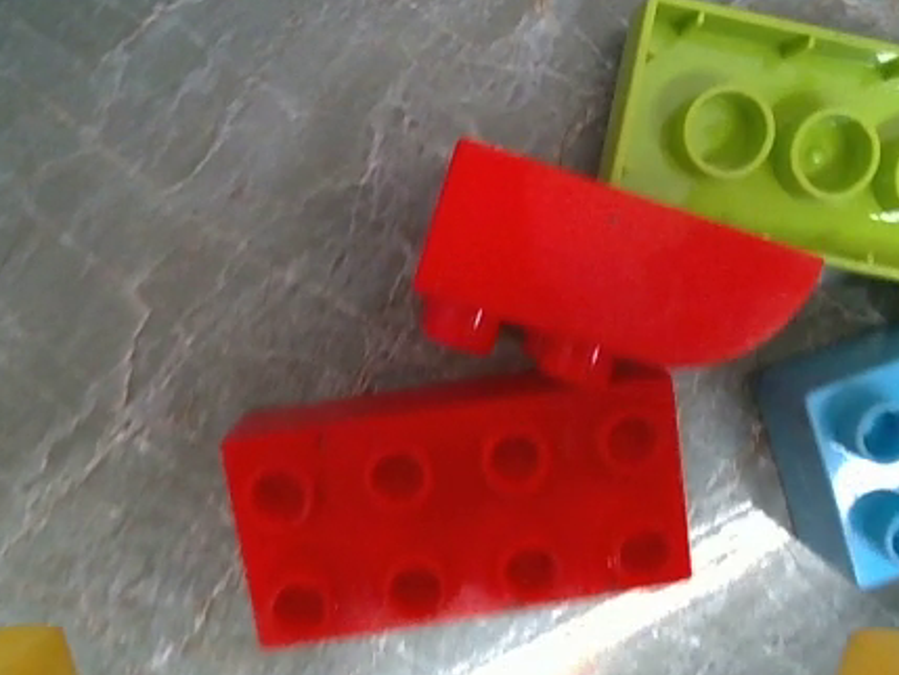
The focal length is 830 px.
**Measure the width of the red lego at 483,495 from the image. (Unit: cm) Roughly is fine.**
~3 centimetres

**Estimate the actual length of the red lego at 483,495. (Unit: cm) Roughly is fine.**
~6 centimetres

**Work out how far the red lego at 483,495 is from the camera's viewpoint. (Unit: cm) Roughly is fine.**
~11 centimetres

